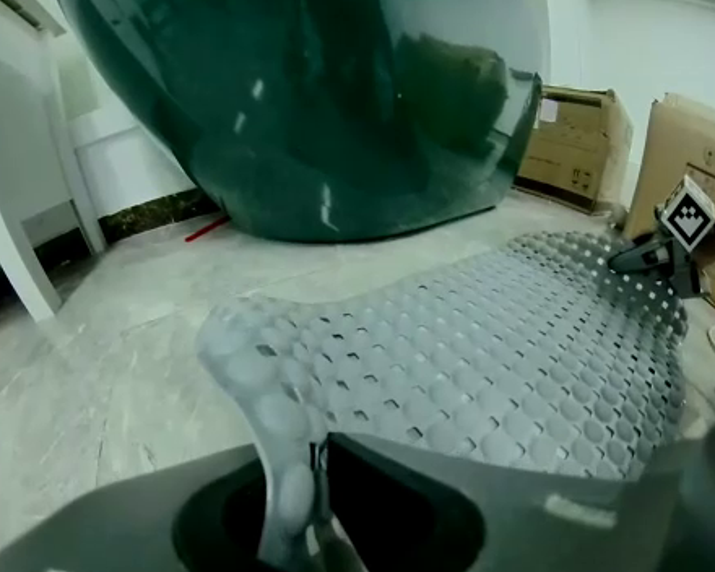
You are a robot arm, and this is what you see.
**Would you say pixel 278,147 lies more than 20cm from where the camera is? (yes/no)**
Yes

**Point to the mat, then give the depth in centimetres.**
509,350, 22.9cm

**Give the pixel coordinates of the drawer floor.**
I don't see any drawer floor in this image.

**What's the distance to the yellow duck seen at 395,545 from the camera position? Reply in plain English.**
I can't answer that: there isn't a yellow duck in the photo.

